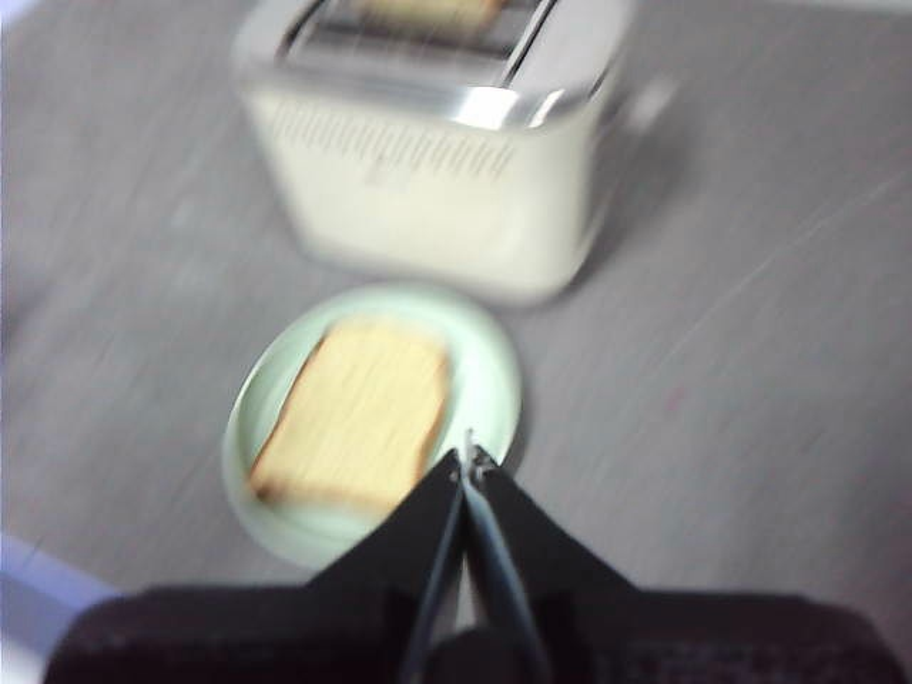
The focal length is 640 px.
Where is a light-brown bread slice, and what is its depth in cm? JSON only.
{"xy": [359, 421], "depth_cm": 44.3}
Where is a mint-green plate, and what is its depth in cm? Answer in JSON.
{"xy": [308, 535], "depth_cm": 41.5}
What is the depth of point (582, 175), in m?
0.411
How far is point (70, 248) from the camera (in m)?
0.598
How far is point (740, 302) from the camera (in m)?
0.496
